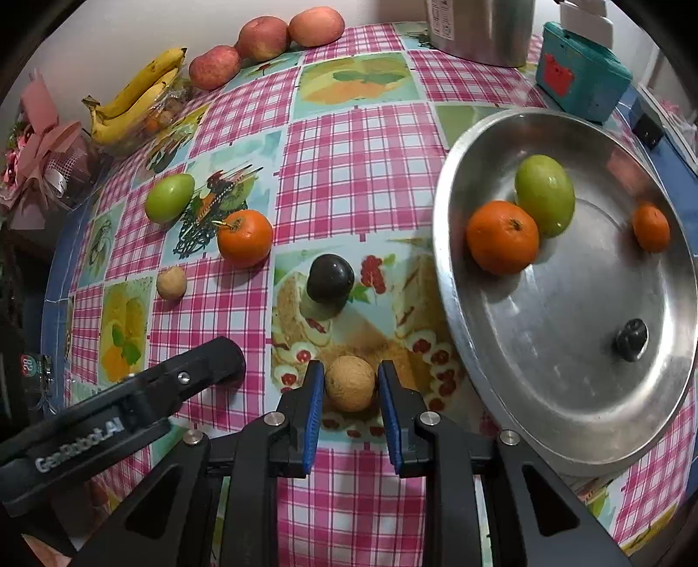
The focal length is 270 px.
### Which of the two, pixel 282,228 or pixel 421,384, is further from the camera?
pixel 282,228

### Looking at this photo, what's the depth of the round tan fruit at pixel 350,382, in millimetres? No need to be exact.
113 millimetres

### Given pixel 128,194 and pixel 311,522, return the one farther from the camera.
pixel 128,194

